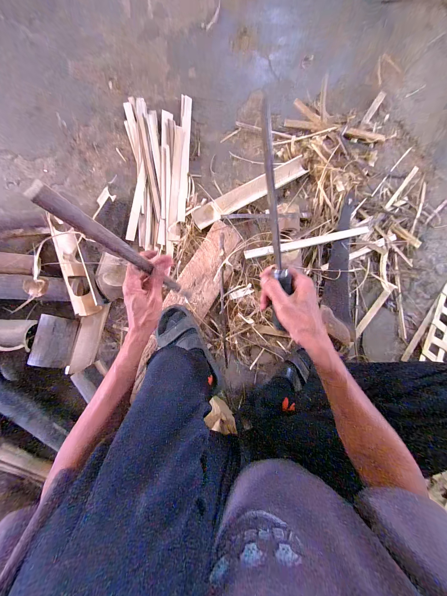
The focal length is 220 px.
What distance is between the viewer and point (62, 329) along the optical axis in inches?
22.03

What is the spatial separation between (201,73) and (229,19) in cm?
20.4

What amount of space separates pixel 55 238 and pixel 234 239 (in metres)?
0.478

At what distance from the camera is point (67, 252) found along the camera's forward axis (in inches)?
23.72

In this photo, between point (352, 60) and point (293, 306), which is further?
point (352, 60)

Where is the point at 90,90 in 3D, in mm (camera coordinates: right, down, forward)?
(-412, -640, 673)

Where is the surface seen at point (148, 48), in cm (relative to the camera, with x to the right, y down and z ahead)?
(-24.3, -80.5, 70.2)

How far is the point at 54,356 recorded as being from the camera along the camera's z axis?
563 millimetres

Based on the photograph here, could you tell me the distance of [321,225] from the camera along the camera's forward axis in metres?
0.651

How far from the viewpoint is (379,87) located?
726 millimetres

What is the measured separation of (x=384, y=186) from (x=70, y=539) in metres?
1.353

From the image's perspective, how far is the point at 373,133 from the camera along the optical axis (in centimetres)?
71.1

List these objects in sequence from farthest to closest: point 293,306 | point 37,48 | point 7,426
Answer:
1. point 37,48
2. point 7,426
3. point 293,306

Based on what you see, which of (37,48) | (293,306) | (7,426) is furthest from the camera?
(37,48)

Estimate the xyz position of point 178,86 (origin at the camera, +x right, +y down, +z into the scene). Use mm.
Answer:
(-145, -677, 697)

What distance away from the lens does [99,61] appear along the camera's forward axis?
68.5 centimetres

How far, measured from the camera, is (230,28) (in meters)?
0.711

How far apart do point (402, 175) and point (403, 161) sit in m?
0.056

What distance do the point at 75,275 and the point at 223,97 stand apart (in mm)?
715

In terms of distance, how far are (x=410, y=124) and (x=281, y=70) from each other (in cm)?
47.6

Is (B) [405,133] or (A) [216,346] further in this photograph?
(B) [405,133]

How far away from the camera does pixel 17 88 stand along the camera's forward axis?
645mm

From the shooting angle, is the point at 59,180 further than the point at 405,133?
No
